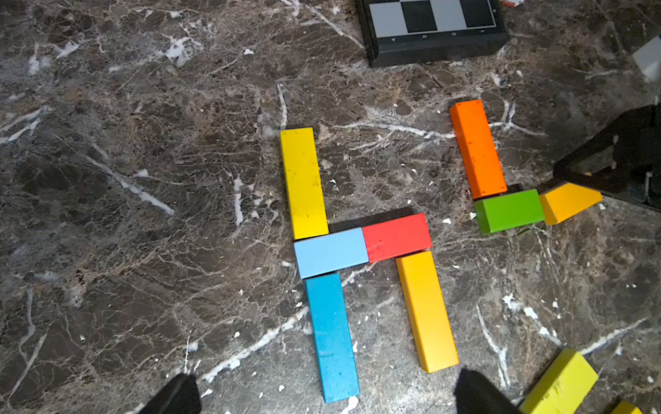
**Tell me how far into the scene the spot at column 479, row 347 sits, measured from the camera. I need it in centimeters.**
29.8 centimeters

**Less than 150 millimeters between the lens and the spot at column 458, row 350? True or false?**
False

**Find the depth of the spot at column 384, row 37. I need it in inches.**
11.8 inches

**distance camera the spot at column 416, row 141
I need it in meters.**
0.321 meters

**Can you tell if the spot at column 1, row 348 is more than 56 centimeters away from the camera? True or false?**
False

